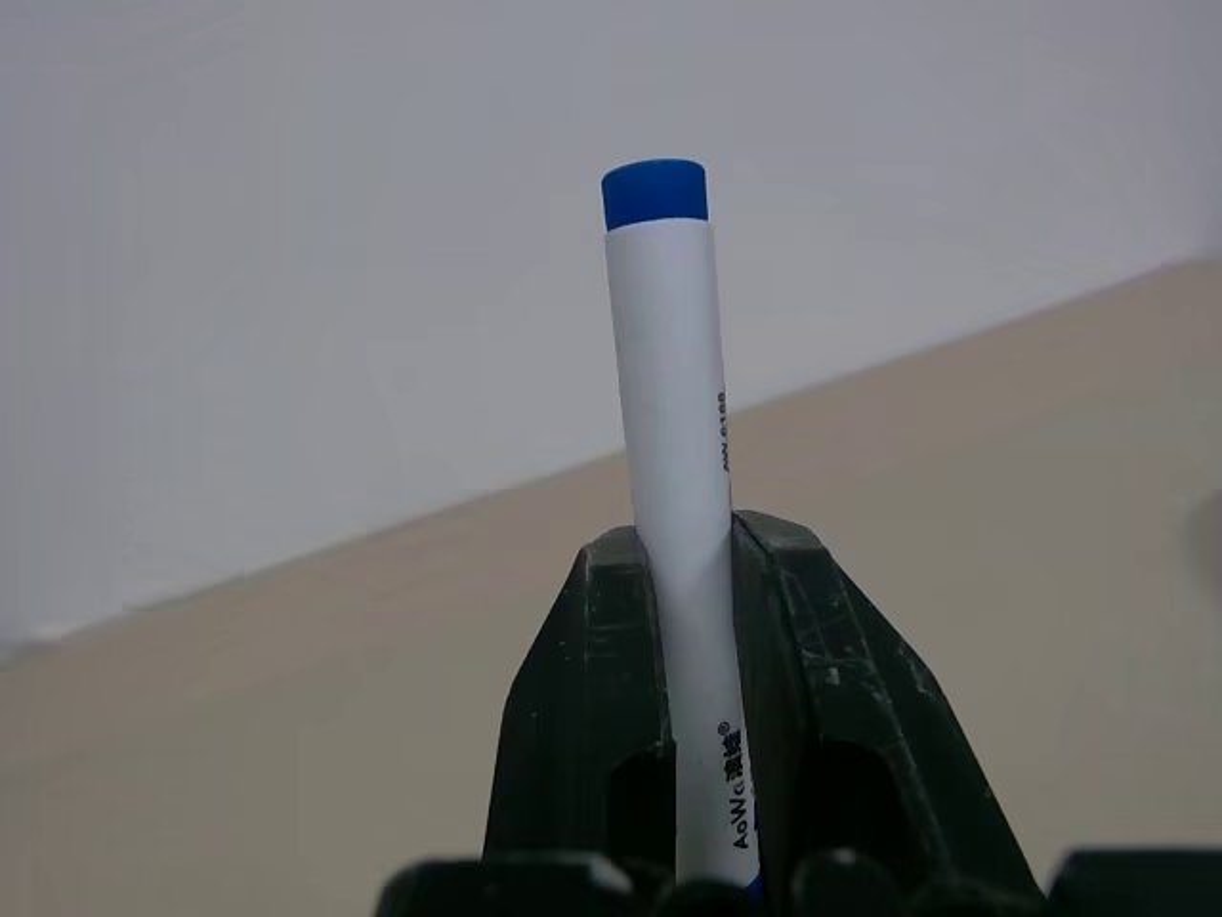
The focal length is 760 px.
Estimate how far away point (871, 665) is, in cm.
6.5
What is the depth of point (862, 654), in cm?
6.6
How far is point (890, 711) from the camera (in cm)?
6.1
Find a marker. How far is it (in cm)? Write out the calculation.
Position in the image: (655, 201)
Opposite edges: (637, 528), (730, 520)
Apparent size = √((730 − 637)² + (528 − 520)²) = 93 px
Real size ≈ 1.1 cm
Distance = focal length × real size / apparent size = 760 × 1.1 / 93 = 9.0 cm
